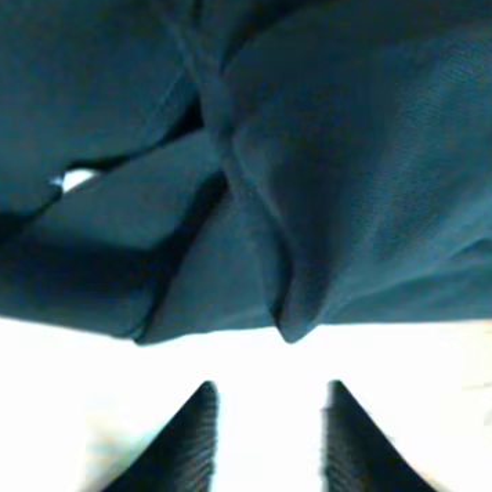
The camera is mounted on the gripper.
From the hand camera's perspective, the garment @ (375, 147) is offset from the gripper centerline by 1.8 inches up.
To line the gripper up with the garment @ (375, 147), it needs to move 1.0 inches right.
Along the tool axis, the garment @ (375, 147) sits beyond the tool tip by 1.3 inches.
